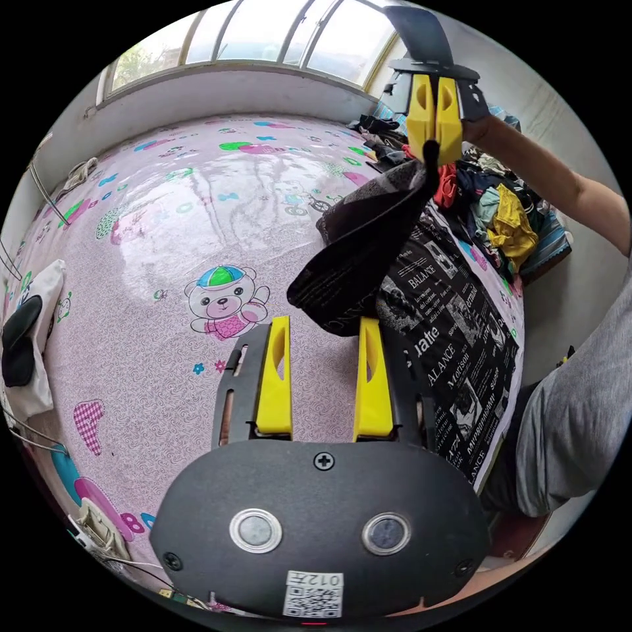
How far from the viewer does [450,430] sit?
22.3 cm

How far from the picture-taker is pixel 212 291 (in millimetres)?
215

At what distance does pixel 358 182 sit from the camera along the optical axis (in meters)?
0.460

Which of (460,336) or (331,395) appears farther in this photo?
(460,336)

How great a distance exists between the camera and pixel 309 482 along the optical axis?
0.135 feet

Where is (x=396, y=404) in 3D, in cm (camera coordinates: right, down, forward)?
(3.3, 3.4, 6.9)

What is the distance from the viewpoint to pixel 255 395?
0.241 feet

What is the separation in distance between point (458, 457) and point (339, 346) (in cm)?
29.0

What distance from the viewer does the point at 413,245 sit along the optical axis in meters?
0.382

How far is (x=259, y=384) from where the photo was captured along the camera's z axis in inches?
3.10

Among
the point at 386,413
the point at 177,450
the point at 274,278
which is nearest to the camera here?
the point at 386,413

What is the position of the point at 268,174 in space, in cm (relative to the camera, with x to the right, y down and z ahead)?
(-12.1, -35.9, 35.9)

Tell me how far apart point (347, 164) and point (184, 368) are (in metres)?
0.752

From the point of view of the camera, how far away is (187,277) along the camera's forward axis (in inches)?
8.35

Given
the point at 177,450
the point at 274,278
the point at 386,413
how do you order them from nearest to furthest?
the point at 386,413 < the point at 177,450 < the point at 274,278

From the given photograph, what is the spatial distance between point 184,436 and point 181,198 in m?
0.411

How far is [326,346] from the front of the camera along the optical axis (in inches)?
8.94

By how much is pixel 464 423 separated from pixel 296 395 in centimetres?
30.1

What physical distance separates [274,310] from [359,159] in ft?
2.582

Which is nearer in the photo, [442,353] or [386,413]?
[386,413]

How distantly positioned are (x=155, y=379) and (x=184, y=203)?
0.320 metres

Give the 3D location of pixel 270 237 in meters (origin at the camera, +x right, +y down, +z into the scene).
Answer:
(-0.076, -0.135, 0.274)
